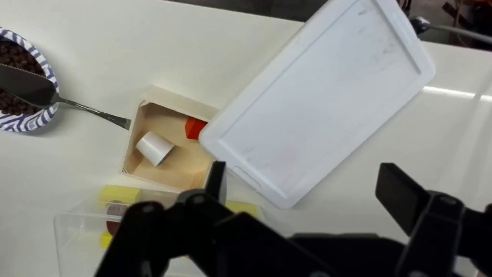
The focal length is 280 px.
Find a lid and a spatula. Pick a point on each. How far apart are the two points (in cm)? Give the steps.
Lid: pixel (319, 99), depth ≈ 41.3 cm
Spatula: pixel (30, 86), depth ≈ 39.6 cm
Difference in the image plane ≈ 41.0 cm
Depth difference = 41.3 - 39.6 = 1.7 cm
Total distance = sqrt(difference in the image plane^2 + depth difference^2) = sqrt(41.0^2 + 1.7^2) = 41.0 cm
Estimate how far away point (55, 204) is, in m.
0.53
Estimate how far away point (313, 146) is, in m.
0.44
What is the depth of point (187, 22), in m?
0.41
